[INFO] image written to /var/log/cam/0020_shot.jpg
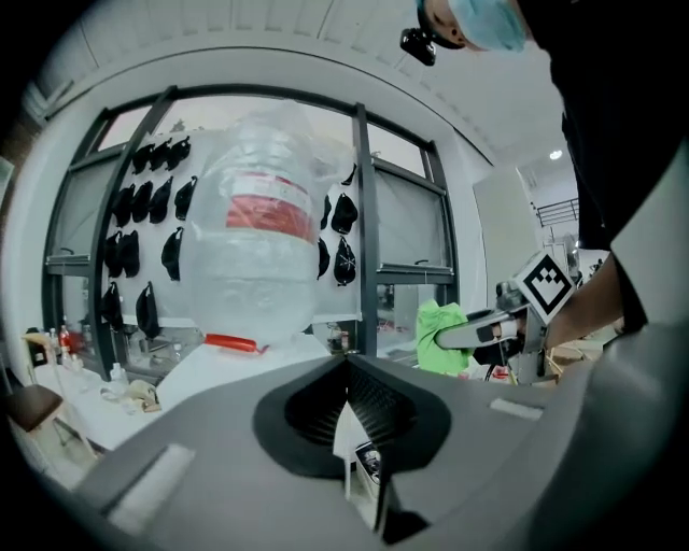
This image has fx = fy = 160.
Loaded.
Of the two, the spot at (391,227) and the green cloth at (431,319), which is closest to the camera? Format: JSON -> {"answer": "green cloth at (431,319)"}
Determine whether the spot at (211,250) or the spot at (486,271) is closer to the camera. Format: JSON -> {"answer": "spot at (211,250)"}
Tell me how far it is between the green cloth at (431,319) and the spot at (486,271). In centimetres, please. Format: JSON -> {"answer_cm": 124.7}
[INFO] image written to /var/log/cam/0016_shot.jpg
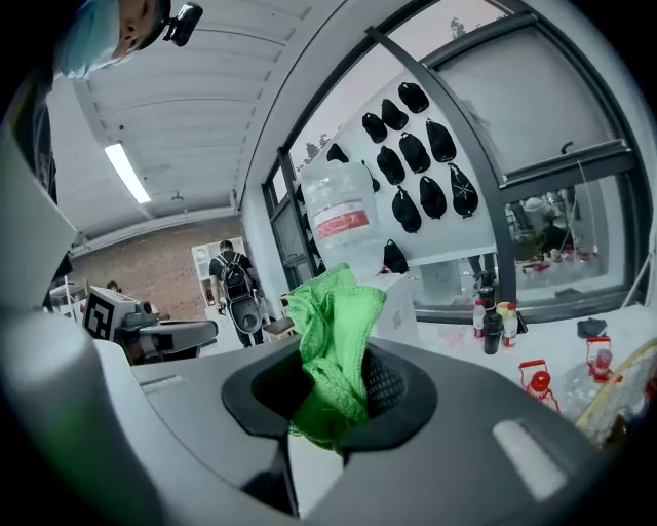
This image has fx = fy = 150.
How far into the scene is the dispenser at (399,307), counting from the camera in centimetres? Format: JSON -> {"answer_cm": 52.8}
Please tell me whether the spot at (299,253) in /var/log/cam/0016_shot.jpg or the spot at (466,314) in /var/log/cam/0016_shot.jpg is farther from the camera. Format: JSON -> {"answer": "spot at (299,253) in /var/log/cam/0016_shot.jpg"}
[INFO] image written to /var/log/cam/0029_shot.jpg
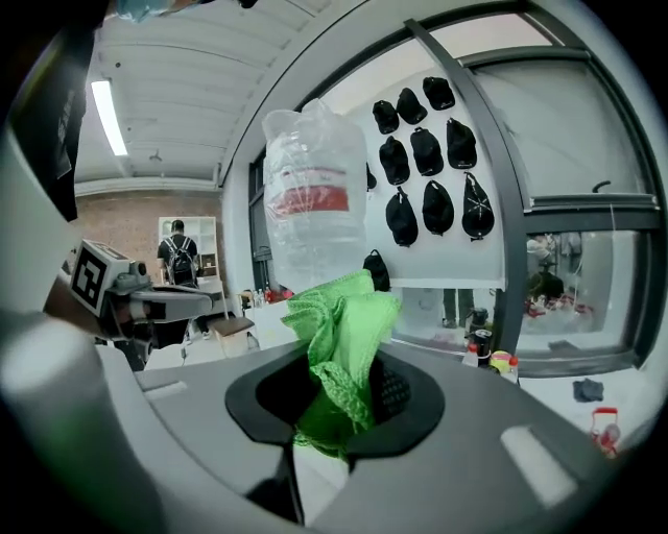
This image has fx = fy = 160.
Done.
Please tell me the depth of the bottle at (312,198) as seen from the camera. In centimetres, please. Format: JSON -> {"answer_cm": 30.6}
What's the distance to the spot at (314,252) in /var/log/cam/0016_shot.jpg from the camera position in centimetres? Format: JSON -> {"answer_cm": 172.7}
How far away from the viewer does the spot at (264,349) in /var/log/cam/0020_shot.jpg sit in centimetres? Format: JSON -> {"answer_cm": 24.7}
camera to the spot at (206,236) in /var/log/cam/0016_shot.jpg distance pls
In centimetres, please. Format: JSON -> {"answer_cm": 262.3}
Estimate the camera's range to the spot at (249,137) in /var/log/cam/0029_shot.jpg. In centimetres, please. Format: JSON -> {"answer_cm": 157.7}
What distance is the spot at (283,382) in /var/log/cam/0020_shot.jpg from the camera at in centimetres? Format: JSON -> {"answer_cm": 6.6}
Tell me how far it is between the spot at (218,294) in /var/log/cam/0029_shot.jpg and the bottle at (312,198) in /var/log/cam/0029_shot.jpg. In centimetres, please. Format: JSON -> {"answer_cm": 285.6}
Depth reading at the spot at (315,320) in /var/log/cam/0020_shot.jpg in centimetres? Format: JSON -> {"answer_cm": 87.6}
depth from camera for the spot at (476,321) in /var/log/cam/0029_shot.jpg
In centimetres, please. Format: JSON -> {"answer_cm": 59.9}
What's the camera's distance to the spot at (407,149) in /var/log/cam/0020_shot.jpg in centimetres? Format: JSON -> {"answer_cm": 133.2}
